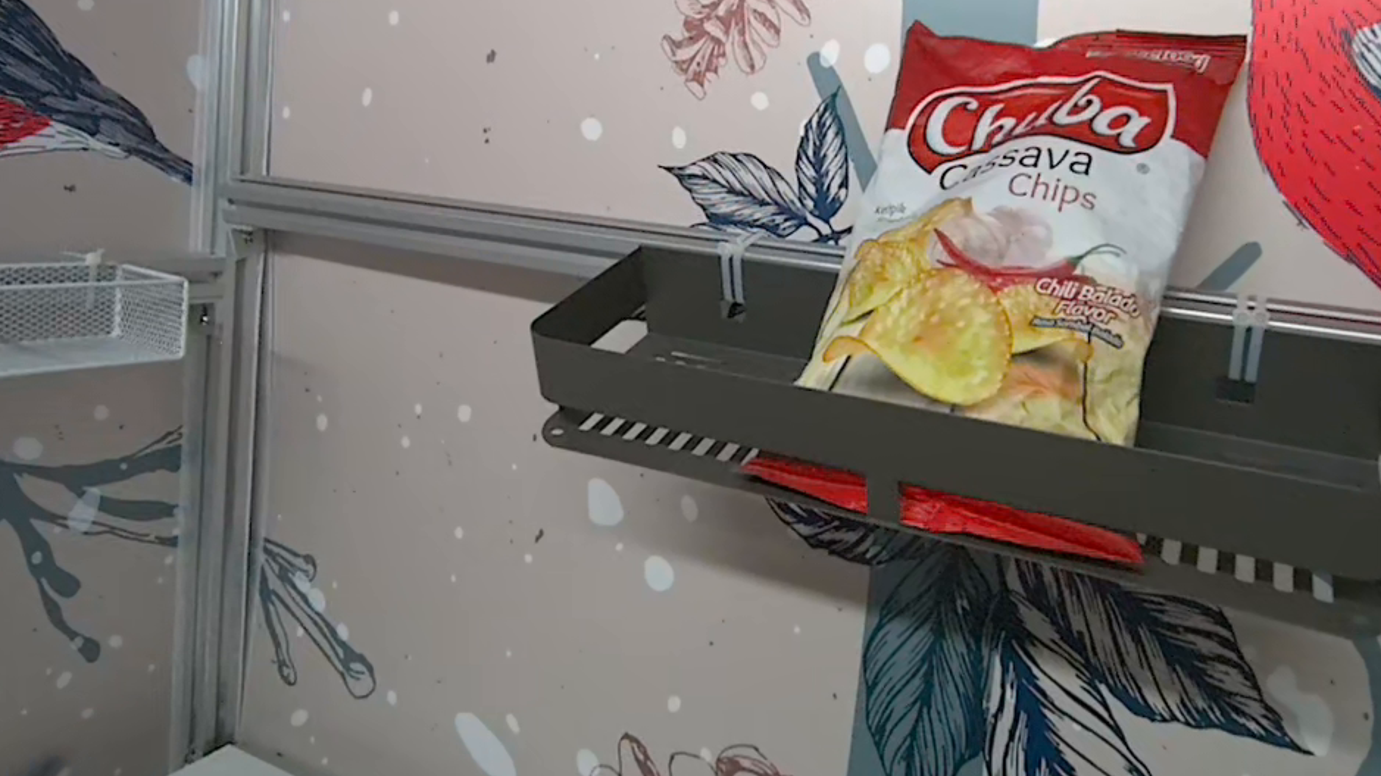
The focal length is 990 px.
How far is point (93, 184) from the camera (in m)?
0.726
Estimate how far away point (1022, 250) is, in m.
0.463
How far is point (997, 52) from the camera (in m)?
0.562
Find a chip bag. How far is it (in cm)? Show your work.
Pixel: (1042, 157)
Endpoints: (877, 169), (1172, 254)
Size in the image = sqrt((1172 - 877)^2 + (254 - 169)^2) = 307 px
True size ≈ 15.8 cm
Distance from the camera = focal length * true size / size in the image = 990 * 15.8 / 307 = 51.0 cm
